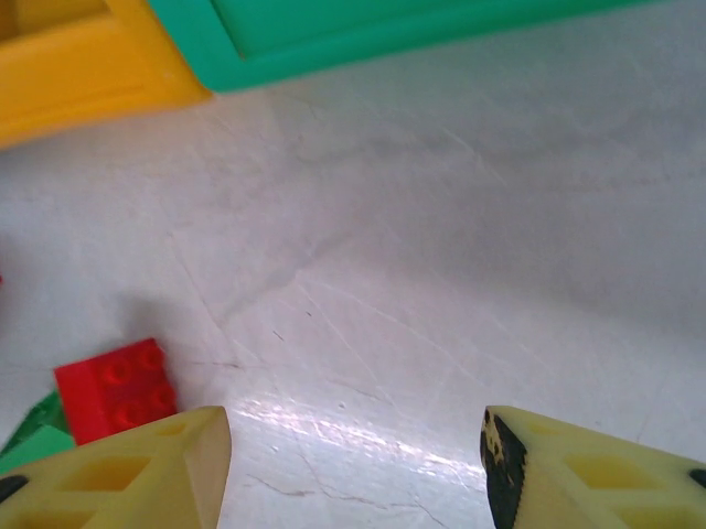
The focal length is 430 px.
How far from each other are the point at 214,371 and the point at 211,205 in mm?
65

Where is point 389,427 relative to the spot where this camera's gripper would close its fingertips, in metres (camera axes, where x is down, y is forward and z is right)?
(0.020, 0.055, 0.013)

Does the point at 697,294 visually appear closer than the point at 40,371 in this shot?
Yes

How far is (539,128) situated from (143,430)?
12.3 cm

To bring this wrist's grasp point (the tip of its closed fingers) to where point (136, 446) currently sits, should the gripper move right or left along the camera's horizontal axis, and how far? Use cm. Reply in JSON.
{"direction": "left", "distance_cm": 3.7}

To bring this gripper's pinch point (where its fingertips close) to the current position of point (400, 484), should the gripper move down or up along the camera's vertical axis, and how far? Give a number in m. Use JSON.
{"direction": "down", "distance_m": 0.040}

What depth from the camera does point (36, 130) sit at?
0.481ft

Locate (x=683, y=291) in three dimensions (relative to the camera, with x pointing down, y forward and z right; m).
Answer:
(0.007, 0.115, 0.090)

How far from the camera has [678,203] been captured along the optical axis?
0.113 m

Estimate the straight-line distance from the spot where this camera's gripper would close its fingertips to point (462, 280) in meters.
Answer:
0.062

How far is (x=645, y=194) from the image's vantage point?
0.115 meters

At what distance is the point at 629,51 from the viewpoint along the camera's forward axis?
0.113 m

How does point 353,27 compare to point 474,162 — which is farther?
point 474,162

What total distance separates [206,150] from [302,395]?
98mm

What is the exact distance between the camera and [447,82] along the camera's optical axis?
0.426 feet

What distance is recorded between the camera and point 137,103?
130 mm

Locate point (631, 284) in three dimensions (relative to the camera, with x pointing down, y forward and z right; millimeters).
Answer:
(5, 119, 78)

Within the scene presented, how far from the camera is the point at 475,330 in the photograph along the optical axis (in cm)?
13.4

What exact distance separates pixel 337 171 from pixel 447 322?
61 mm

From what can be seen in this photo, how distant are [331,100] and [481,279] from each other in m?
0.076

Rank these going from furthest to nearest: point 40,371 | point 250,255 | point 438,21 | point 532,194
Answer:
point 40,371, point 250,255, point 532,194, point 438,21

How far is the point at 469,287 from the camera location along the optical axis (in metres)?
0.134

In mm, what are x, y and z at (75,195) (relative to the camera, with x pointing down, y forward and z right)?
(-31, 187, -119)

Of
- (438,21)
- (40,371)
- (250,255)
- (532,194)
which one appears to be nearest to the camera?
(438,21)

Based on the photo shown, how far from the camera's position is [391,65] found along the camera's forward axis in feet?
0.443

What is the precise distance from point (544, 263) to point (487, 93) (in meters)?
0.053

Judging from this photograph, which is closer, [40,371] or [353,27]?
[353,27]
